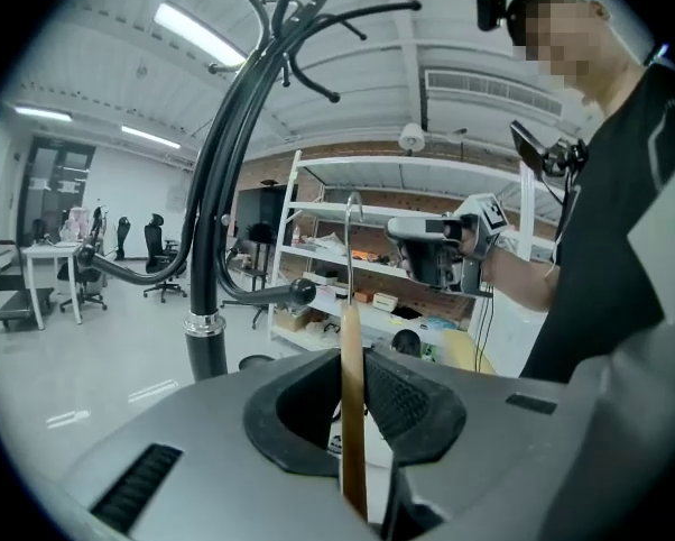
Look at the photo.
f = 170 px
<question>Range to the rack pole @ 214,241? In m, please.</question>
<answer>0.16</answer>
<question>Range to the spot at 286,150? In m, please.</question>
<answer>2.38</answer>
<question>Range to the spot at 474,311? In m, please.</question>
<answer>0.82</answer>
<question>Range to the spot at 380,152? In m, please.</question>
<answer>1.79</answer>
<question>Range to the spot at 322,131? In m, please.</question>
<answer>1.98</answer>
<question>Range to the spot at 316,249? In m, please.</question>
<answer>1.46</answer>
<question>Could you estimate how far the spot at 287,223 is from the camera? In m, please.</question>
<answer>1.76</answer>
